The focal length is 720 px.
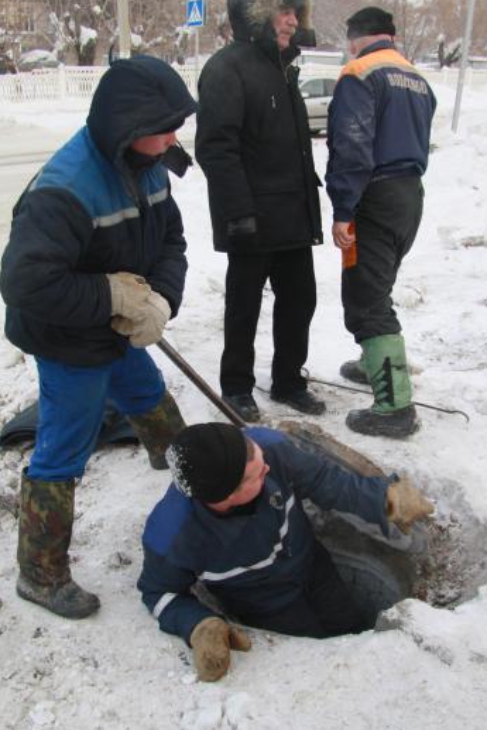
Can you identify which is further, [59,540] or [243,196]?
[243,196]

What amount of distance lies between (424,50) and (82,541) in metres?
52.1

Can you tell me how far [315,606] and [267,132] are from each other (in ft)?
6.66

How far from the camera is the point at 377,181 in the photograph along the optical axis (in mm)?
3344

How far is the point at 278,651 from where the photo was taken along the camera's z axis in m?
2.32

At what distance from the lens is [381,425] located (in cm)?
350

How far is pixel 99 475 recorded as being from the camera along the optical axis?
3330 millimetres

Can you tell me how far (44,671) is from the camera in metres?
2.27

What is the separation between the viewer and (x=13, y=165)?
12.8m

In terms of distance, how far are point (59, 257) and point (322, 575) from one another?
1.59 m

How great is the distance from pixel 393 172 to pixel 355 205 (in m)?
0.26

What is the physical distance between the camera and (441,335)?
190 inches

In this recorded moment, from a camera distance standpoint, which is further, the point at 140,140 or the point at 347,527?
the point at 347,527

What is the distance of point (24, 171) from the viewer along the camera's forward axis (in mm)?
12094

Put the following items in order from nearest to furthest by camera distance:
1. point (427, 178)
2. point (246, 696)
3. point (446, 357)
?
point (246, 696), point (446, 357), point (427, 178)

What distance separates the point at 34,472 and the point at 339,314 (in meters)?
3.21

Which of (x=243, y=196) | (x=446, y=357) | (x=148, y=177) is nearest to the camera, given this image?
(x=148, y=177)

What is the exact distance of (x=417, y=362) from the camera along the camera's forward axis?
4.40 m

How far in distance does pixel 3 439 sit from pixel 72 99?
21.3 meters

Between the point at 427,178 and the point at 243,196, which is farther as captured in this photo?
the point at 427,178

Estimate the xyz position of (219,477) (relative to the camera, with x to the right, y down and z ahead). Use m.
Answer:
(-0.07, 0.34, 2.16)

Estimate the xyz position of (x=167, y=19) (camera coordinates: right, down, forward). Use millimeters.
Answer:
(-3480, -15795, 32844)

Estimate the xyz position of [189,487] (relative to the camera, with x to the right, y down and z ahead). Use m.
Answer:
(-0.16, 0.37, 2.21)
